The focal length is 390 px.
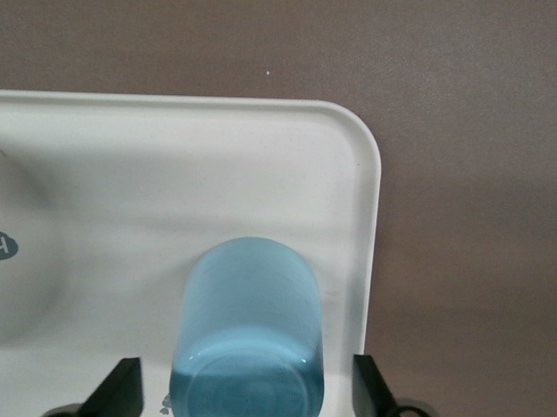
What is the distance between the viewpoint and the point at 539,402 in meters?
0.242

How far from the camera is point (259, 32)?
189 millimetres

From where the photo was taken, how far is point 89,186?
197mm

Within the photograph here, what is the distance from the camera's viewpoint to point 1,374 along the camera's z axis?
214 millimetres

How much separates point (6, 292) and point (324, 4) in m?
0.221

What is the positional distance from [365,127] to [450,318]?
0.123 metres

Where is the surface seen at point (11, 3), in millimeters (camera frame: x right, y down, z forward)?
(-123, -95, 180)

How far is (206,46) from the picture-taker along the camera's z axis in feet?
0.618

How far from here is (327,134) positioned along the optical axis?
0.198m

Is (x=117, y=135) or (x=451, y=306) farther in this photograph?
(x=451, y=306)

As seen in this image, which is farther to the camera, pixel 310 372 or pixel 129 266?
pixel 129 266

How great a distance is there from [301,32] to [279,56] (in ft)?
0.050

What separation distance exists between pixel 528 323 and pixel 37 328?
0.928 feet

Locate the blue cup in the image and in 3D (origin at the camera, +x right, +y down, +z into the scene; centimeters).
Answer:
(249, 348), at (-1.0, 4.6, 12.7)

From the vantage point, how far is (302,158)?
20.0 cm

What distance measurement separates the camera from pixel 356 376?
138 millimetres

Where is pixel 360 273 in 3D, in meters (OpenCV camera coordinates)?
(0.045, 0.036, 0.214)

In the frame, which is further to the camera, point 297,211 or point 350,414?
point 350,414
